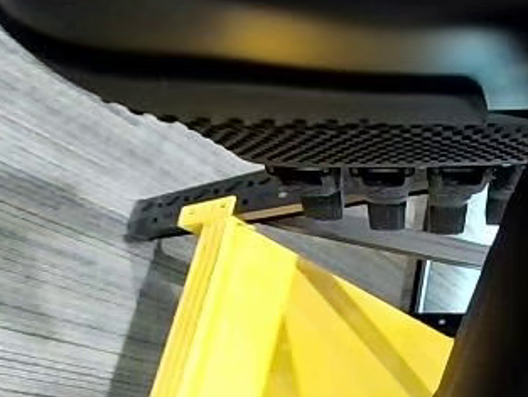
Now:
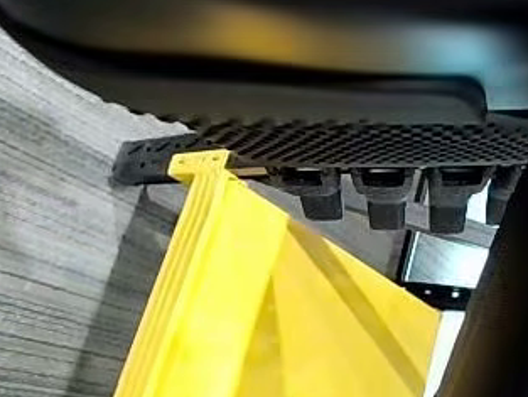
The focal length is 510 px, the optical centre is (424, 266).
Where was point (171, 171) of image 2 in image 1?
[181, 223]
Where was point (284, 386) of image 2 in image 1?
out of view
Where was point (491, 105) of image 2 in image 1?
on the gripper
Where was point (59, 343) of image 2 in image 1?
out of view
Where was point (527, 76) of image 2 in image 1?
on the gripper
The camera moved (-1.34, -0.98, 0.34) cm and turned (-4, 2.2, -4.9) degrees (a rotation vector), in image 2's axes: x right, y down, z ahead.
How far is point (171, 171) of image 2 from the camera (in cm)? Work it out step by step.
In image 1: (181, 223)
Lens distortion: small
With the camera's turn undone = (181, 223) rotated by (4, -2.2, 4.9) degrees = (160, 164)
Shift in x = 160 - 171 = -11 px
Pixels from centre = 160 - 424 = -264 px
Depth = (focal length * move right - pixels from centre * move ahead) / shift = (510 * (-1.34) - (-264) * 0.34) / (-11) = (-683.4 - (-89.76)) / (-11) = -593.64 / (-11) = 54.0 cm
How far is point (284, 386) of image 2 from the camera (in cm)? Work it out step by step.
In image 1: out of view, so can't triangulate
Estimated depth ≈ 58.0 cm
